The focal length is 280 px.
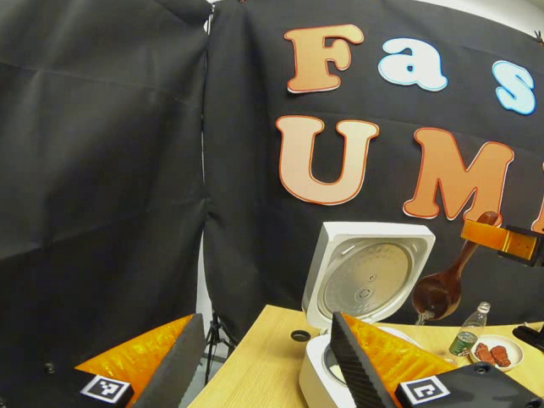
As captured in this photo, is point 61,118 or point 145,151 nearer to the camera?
point 61,118

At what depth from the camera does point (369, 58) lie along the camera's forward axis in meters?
0.752

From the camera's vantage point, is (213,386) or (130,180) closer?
(213,386)

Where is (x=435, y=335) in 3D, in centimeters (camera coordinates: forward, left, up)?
(63.0, -50.7, -45.6)

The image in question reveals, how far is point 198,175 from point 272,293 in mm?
593

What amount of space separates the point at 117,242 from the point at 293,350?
1.869 feet

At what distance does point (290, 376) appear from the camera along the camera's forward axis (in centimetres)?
50.7

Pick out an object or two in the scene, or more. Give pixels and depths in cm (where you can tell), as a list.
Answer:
- rice cooker (337, 400): 29.6 cm
- plate (493, 351)
- bottle (467, 331): 44.6 cm

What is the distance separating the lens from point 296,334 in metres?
0.703

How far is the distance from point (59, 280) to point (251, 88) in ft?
3.039

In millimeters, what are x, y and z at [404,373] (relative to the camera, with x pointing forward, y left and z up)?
(76, -52, -74)

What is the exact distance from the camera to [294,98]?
861mm

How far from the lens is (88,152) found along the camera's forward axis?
0.512m

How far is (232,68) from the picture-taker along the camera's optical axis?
91.8 cm

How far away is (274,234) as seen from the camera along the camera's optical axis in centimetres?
97.2

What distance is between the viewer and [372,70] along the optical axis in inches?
29.71

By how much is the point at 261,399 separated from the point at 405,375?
0.519m

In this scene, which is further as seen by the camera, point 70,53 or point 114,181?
point 114,181
